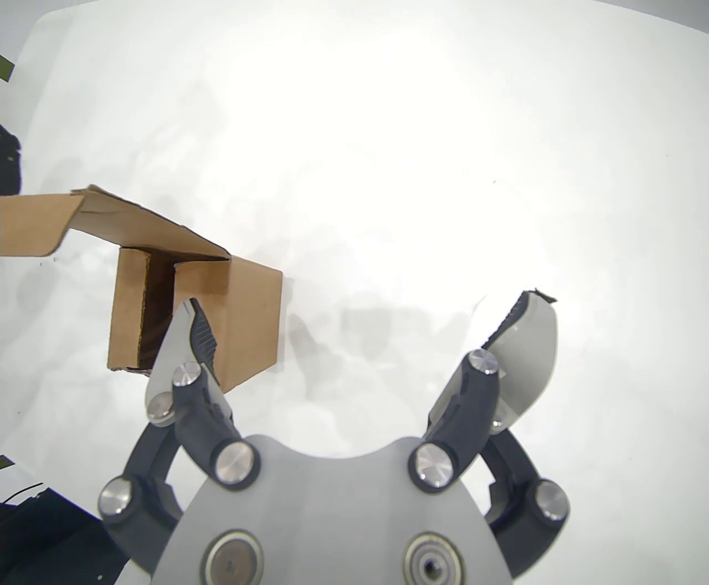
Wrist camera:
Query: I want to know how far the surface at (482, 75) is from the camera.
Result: about 8.3 in
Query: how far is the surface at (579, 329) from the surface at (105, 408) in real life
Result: about 16.9 in
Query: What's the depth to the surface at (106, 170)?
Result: about 10.5 in
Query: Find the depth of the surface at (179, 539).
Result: about 1.9 in
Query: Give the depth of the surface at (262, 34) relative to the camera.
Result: about 9.7 in
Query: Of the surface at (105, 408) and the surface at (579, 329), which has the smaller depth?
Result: the surface at (579, 329)
